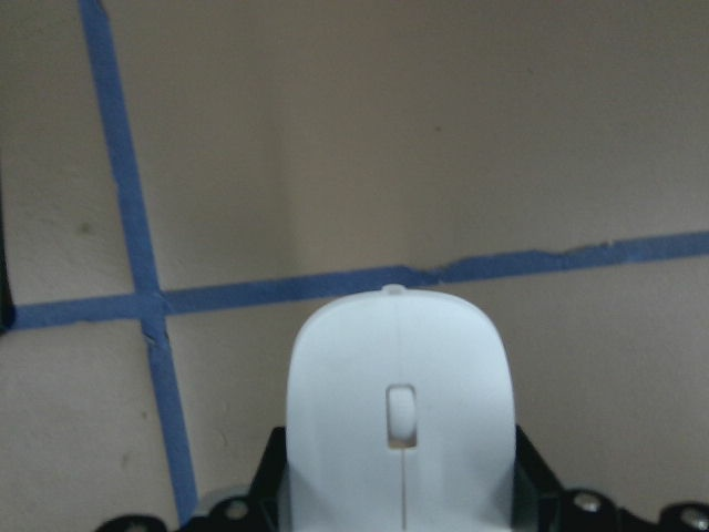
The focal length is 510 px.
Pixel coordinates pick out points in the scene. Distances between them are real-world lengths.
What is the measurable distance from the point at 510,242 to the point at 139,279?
14.9 centimetres

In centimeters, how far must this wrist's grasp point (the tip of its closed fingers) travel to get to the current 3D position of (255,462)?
8.5

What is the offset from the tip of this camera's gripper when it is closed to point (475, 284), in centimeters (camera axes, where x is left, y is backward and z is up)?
(-3.6, -4.9, 5.1)

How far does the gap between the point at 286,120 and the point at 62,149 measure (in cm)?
8.5

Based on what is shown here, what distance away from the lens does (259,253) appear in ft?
0.667

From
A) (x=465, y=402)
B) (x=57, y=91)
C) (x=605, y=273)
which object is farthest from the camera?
(x=605, y=273)

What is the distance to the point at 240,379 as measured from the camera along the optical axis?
212 mm

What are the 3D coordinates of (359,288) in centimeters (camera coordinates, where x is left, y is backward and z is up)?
(0.1, -20.7, -1.1)

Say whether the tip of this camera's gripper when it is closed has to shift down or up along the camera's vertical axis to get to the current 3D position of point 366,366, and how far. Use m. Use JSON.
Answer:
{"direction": "up", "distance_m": 0.032}

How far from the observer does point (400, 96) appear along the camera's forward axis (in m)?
0.195

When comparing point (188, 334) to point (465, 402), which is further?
point (188, 334)

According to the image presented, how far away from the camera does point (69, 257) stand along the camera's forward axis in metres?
0.200

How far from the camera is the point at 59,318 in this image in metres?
0.204

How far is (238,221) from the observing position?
0.201 m

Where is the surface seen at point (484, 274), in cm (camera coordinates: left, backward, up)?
(-5.0, -20.8, -0.5)

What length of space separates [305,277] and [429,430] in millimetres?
89

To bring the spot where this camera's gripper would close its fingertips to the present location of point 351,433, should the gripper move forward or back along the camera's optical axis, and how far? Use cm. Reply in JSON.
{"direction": "back", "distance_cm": 2.2}

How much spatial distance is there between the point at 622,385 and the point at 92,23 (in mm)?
254

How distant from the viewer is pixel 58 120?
19.2cm

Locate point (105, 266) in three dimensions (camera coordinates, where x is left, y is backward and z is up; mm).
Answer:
(101, -202, -2)

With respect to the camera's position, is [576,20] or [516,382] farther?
[516,382]

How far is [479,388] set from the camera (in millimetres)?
136

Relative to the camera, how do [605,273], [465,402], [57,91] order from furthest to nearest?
[605,273], [57,91], [465,402]

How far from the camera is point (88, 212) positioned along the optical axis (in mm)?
198

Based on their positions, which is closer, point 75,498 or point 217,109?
point 217,109

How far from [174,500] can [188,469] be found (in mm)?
16

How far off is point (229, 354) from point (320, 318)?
8.5 centimetres
